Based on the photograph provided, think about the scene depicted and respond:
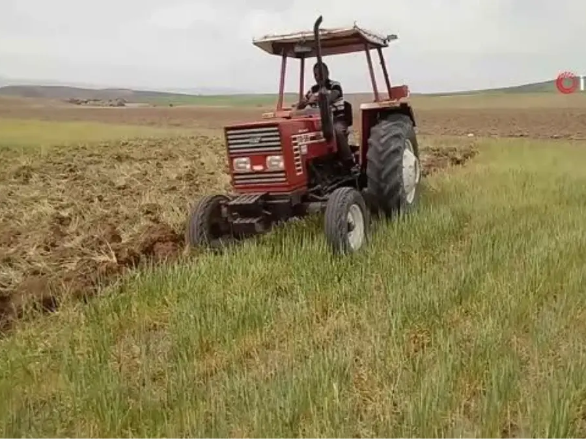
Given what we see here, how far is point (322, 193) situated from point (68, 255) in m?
2.44

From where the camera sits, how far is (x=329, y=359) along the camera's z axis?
10.3 feet

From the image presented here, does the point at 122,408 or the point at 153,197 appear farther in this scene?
the point at 153,197

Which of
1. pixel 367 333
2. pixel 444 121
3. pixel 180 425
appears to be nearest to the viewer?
pixel 180 425

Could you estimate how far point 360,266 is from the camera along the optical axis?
493cm

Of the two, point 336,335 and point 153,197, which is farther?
point 153,197

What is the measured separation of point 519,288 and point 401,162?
2.29m

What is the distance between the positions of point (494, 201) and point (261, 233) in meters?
3.18

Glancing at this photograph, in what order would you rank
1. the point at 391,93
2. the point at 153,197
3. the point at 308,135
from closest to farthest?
the point at 308,135, the point at 391,93, the point at 153,197

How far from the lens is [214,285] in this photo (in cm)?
462

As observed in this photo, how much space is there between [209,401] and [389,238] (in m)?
3.29

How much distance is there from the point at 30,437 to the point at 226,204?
3362 millimetres

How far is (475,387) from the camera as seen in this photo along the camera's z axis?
290 centimetres

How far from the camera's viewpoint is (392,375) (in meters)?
3.03

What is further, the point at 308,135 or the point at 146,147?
the point at 146,147

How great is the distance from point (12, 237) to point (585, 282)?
5.37 meters

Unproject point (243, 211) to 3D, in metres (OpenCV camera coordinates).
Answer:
(-0.45, -0.08, 5.73)

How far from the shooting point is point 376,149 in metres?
6.05

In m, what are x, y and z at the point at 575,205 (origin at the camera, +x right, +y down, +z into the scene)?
(3.41, -0.16, 7.41)

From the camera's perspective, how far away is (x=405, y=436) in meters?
2.47

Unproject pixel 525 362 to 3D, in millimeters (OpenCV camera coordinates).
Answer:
(1194, 737, 3173)

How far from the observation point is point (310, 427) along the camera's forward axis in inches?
100

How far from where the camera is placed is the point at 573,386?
2.73 m
